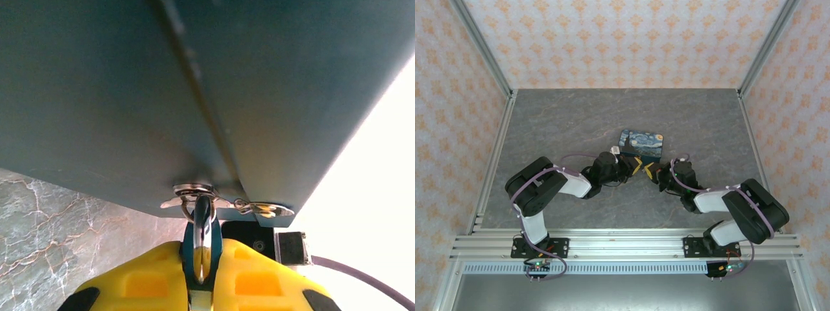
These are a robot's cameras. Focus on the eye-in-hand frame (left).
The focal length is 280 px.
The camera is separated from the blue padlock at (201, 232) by 7.2 cm.
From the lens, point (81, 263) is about 15.0 cm away.
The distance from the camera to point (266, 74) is 3.9 cm.
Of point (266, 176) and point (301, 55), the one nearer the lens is point (301, 55).
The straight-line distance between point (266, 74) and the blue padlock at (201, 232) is 4.6 cm.
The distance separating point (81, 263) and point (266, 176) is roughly 12.6 cm.
